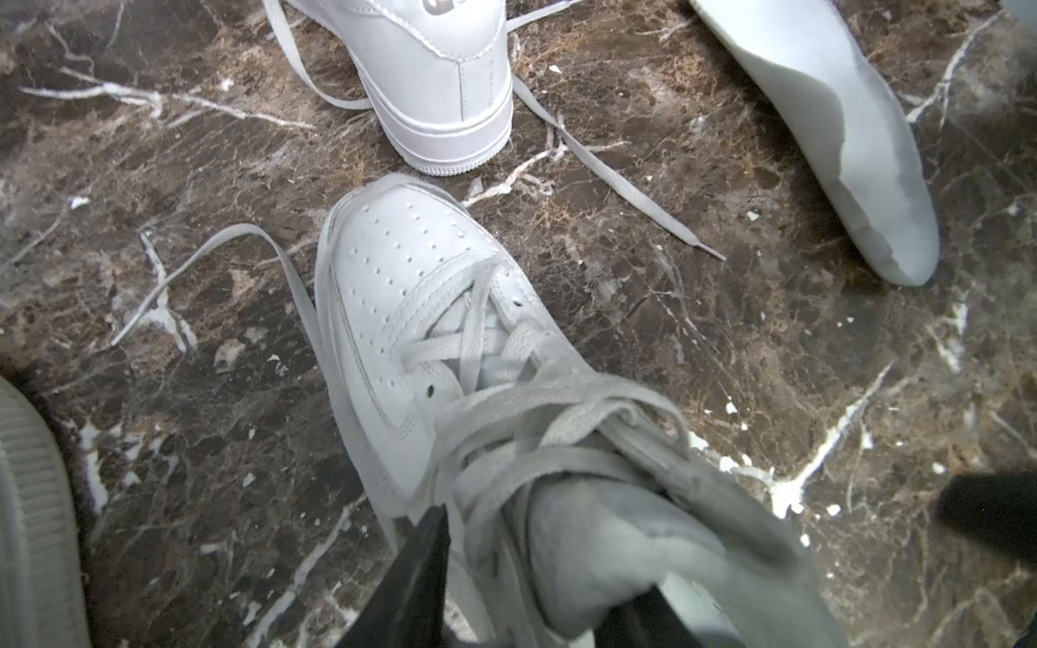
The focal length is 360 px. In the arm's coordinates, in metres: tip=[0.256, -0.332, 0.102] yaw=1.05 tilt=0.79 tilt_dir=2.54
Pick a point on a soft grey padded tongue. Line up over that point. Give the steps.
Soft grey padded tongue: pixel (606, 539)
Spot straight below the gripper: (494, 484)
Offset right in the picture: about 0.013 m
Offset up in the picture: about 0.003 m
Picture right, in the arm's axes = (cos(yaw), sin(yaw)) = (cos(1.05), sin(1.05)) = (0.498, 0.867)
Picture up, in the arm's axes = (-sin(yaw), cos(yaw)) = (-0.867, 0.498)
Move = offset right * picture right + offset up * picture up = 0.013 * (0.498, 0.867) + 0.003 * (-0.867, 0.498) = (0.004, 0.013) m
Goal = tip + move = (0.256, -0.332) + (0.004, 0.013) = (0.260, -0.319) m
Length of the move = sqrt(0.004^2 + 0.013^2) = 0.014 m
Already lined up (within 0.02 m)? 0.014 < 0.02, so yes
